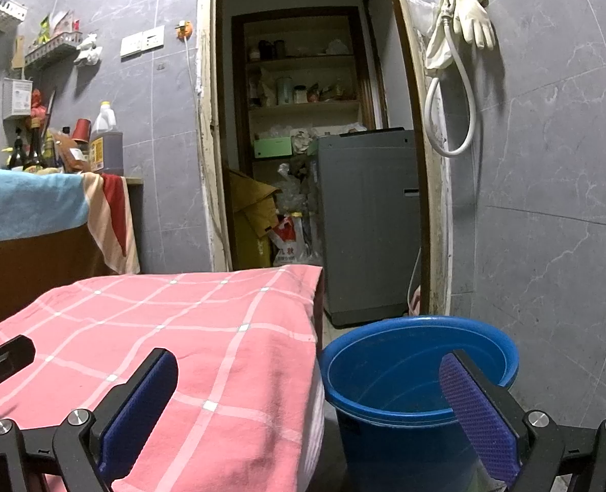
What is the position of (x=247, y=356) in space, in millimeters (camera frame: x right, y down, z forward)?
(-51, 100, 269)

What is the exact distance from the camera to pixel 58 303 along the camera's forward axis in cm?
39.2

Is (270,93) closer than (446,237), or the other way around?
(446,237)

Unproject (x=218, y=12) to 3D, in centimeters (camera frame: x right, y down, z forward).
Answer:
(-31.2, -87.3, 89.8)

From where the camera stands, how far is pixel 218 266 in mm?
963

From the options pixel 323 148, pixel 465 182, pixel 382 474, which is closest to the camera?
pixel 382 474

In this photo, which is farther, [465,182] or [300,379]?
[465,182]

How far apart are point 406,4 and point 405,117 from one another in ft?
2.509

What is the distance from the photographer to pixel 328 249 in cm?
131.0

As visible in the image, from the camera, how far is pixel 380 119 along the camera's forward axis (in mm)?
1981

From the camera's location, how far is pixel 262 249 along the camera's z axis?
189.4cm

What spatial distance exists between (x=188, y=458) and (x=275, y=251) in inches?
69.44

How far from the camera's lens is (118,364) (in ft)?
0.832

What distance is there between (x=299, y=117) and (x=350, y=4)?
104.1cm

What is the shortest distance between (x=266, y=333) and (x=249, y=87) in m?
2.168

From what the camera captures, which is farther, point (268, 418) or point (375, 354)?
point (375, 354)

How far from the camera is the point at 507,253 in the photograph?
74.0 centimetres

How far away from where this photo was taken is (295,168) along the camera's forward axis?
1.852 metres

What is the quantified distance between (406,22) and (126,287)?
3.793 ft

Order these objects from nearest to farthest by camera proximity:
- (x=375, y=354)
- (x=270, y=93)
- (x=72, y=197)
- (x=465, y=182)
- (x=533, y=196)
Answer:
(x=375, y=354) < (x=72, y=197) < (x=533, y=196) < (x=465, y=182) < (x=270, y=93)

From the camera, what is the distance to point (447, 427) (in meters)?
0.247

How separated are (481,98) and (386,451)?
3.070 feet

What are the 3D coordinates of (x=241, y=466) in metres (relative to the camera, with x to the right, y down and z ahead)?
(-0.043, 0.152, 0.174)
